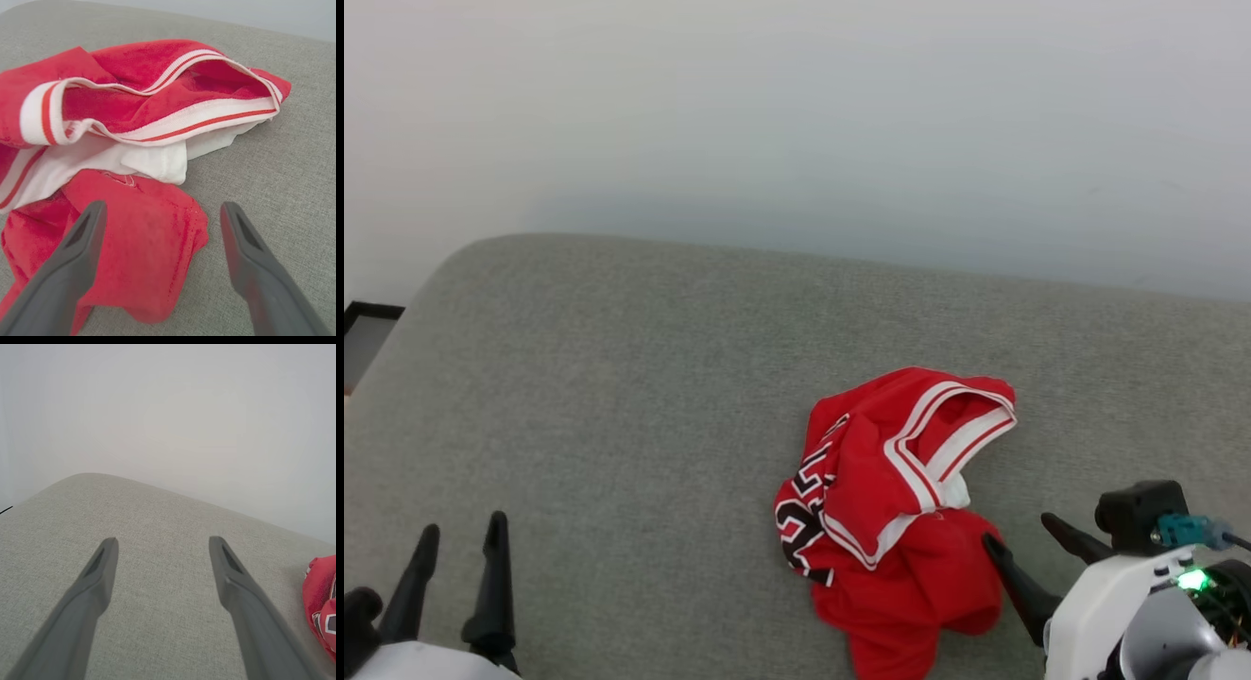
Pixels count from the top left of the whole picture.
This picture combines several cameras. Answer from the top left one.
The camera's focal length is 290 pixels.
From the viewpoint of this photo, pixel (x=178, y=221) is 16.2 cm away.
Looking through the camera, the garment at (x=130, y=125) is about 17.6 cm away.
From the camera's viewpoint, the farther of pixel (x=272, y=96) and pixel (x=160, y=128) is pixel (x=272, y=96).
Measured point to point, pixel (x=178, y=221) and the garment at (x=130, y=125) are 6.5 cm apart.
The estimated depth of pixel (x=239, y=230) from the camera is 9.2 cm.
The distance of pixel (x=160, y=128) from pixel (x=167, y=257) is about 7.5 cm.
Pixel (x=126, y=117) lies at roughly 17.8 cm from the camera.
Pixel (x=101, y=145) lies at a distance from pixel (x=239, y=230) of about 10.0 cm.
